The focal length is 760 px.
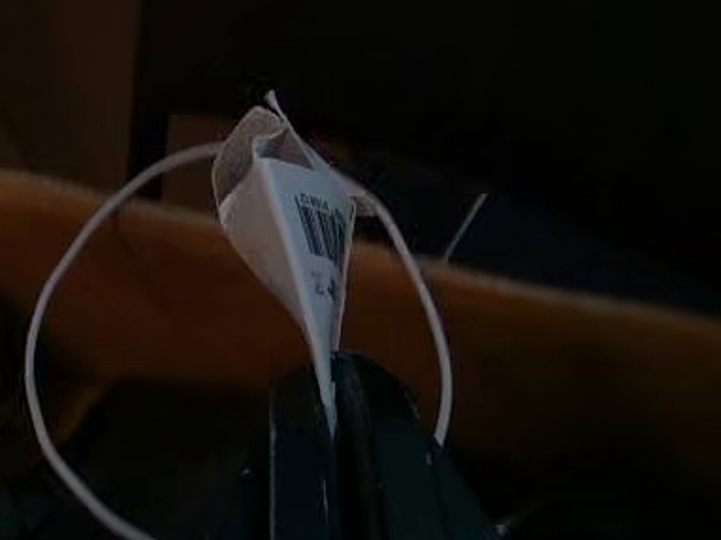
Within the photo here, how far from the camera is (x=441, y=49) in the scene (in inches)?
11.82

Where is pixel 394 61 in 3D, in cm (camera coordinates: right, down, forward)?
(1.3, -8.4, 31.2)

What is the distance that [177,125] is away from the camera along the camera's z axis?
369 millimetres

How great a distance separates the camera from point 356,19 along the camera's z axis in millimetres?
311

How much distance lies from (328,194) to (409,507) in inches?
2.46

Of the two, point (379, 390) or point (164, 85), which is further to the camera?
point (164, 85)

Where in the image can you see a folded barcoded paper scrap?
[288,211]

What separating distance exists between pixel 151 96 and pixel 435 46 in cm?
14.8

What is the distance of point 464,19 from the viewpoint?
0.291 metres

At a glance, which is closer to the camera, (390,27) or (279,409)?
(279,409)

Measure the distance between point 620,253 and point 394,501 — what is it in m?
0.245

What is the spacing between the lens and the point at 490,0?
0.929 ft

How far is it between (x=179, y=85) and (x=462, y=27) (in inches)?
5.58

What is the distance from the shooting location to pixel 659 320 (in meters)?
0.270

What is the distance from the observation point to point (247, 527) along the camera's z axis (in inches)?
2.95

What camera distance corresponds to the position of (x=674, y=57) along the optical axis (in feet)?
0.864

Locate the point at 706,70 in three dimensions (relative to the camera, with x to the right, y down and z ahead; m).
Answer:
(0.110, -0.064, 0.260)
